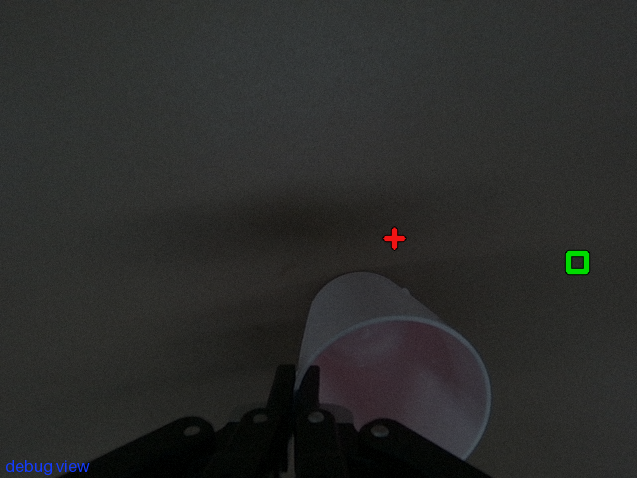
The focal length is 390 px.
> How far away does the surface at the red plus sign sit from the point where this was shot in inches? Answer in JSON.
{"value_in": 8.3}
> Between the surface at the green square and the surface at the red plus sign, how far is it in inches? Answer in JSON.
{"value_in": 4.3}
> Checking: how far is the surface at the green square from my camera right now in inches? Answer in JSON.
{"value_in": 8.6}
